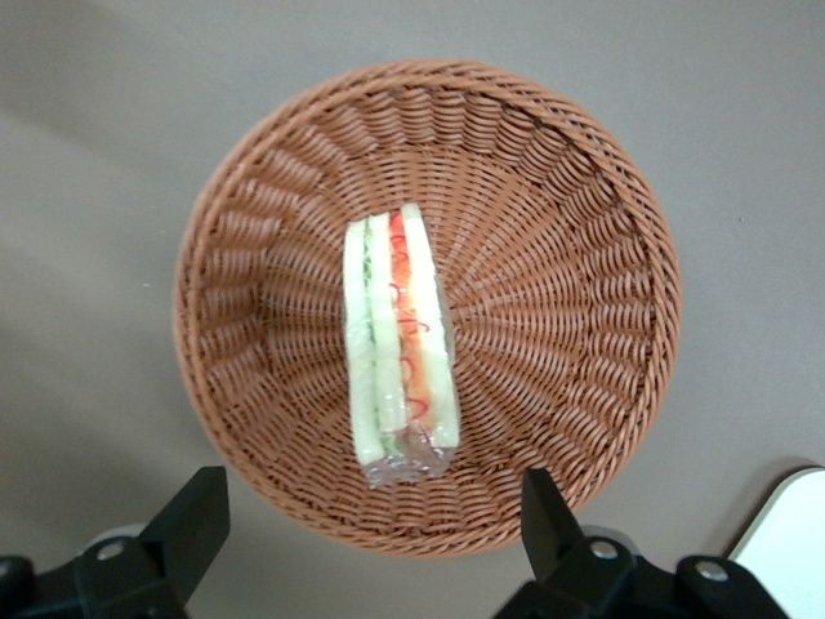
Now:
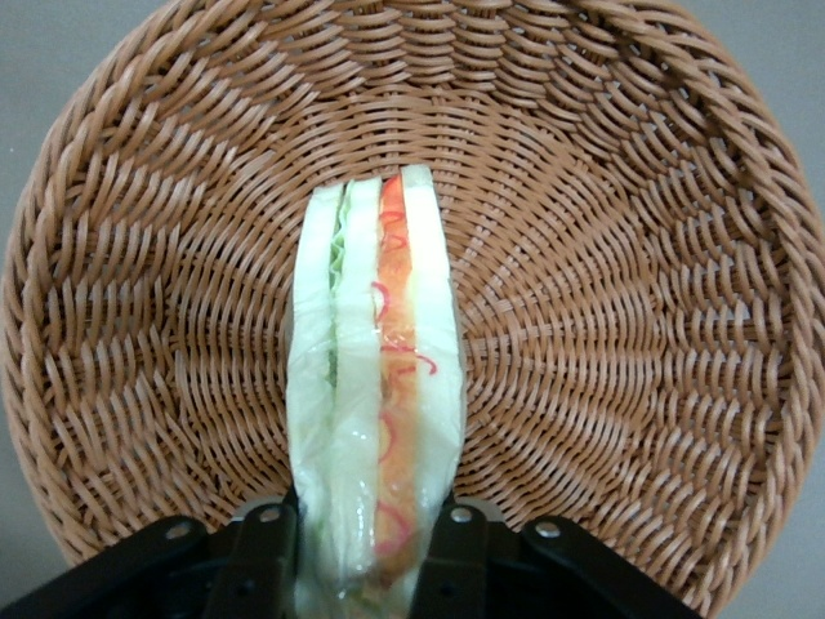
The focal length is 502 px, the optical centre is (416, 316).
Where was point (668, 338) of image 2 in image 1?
[591, 298]
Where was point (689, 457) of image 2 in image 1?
[606, 375]
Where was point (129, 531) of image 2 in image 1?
[255, 440]
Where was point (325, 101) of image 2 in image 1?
[353, 159]
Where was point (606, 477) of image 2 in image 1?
[557, 394]
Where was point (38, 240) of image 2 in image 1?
[195, 267]
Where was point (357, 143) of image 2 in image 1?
[376, 186]
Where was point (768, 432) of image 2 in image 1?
[647, 353]
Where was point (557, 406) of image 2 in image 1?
[519, 348]
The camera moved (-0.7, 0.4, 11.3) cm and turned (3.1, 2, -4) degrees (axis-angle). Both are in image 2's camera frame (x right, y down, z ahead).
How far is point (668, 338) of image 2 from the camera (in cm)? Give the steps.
Same point in image 1: (591, 298)
Lens distortion: small
With the camera's turn undone = (591, 298) rotated by (-3.1, -2, 4) degrees = (571, 337)
Shift in x = 571 - 668 = -97 px
Pixels from centre = 571 - 416 = 155 px
Depth = (focal length × move right - pixels from centre × move ahead) / shift = (502 × (-0.7) - 155 × 11.3) / (-97) = (-351.4 - 1751.5) / (-97) = -2102.9 / (-97) = 21.7 cm
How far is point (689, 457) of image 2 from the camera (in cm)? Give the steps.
Same point in image 1: (606, 375)
Lens distortion: small
With the camera's turn undone = (606, 375) rotated by (-3.1, -2, 4) degrees = (582, 414)
Shift in x = 582 - 689 = -107 px
Pixels from centre = 582 - 416 = 166 px
Depth = (focal length × move right - pixels from centre × move ahead) / shift = (502 × (-0.7) - 166 × 11.3) / (-107) = (-351.4 - 1875.8) / (-107) = -2227.2 / (-107) = 20.8 cm
